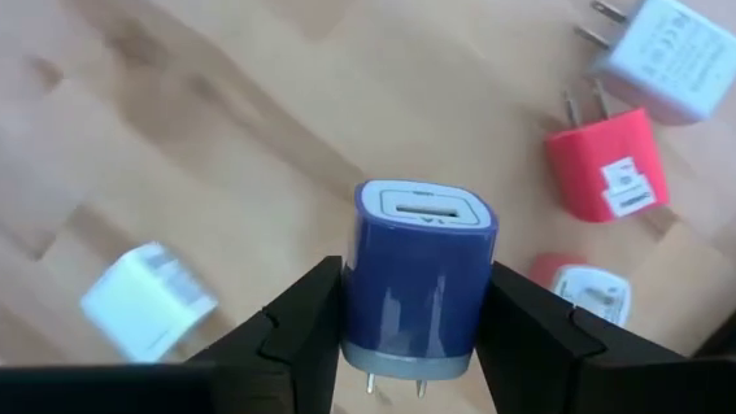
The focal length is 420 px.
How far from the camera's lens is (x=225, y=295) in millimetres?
216

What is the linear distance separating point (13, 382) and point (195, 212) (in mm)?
188

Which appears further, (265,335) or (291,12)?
(291,12)

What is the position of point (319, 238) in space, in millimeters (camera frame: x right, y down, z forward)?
(-24, 15, 209)

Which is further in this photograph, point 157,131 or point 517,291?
point 157,131

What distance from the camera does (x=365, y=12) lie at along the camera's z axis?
0.650ft

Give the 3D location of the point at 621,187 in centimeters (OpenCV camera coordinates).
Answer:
(9.9, -0.8, 16.3)

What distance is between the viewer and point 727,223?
192mm

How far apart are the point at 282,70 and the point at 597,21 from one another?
147 mm

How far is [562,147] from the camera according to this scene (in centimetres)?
17.4

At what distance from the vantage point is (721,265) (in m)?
0.193

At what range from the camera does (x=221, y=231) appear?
21.3cm

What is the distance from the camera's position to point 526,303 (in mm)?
76

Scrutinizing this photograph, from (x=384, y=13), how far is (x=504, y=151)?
0.085 metres

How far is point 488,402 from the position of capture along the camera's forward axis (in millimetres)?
208

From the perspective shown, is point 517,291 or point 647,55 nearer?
point 517,291

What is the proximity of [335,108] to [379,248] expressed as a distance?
5.30 inches

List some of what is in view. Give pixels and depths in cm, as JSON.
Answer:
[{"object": "small blue plug-in charger", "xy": [422, 277], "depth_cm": 8.1}, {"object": "red charger", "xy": [605, 164], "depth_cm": 16.3}, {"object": "white cube", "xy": [148, 299], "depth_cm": 19.0}, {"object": "white charger", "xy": [674, 53], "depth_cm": 16.6}]
